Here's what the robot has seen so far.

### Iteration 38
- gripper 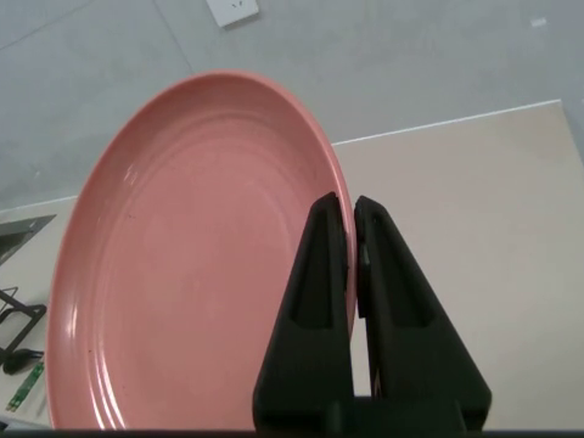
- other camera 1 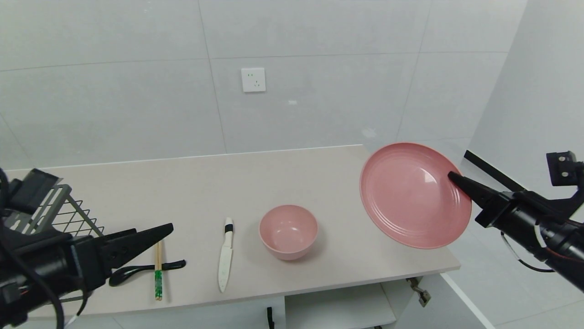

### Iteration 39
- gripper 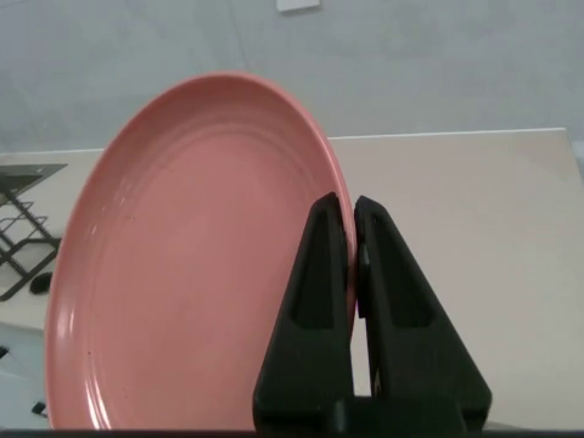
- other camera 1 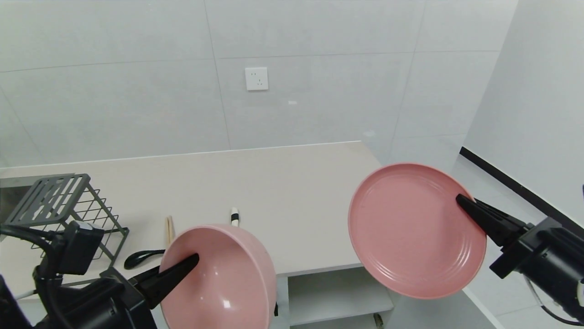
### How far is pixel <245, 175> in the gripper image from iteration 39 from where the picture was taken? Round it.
0.16 m.

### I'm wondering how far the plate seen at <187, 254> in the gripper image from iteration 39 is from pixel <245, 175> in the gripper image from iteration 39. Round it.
0.04 m.

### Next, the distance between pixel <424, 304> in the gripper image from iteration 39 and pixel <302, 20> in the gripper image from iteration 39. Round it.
0.76 m.

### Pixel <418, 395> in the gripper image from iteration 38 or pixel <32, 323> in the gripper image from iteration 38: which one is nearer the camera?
Pixel <418, 395> in the gripper image from iteration 38.

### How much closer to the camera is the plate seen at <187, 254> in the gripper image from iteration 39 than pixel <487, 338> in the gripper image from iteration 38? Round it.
0.19 m.

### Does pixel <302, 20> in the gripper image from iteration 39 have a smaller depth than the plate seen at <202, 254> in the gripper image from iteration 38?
Nope.

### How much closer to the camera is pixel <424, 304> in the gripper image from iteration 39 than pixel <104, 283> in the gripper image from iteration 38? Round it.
0.11 m.

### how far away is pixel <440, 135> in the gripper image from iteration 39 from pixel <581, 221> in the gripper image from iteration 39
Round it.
0.34 m.

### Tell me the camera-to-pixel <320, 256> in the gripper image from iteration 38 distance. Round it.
0.10 m.

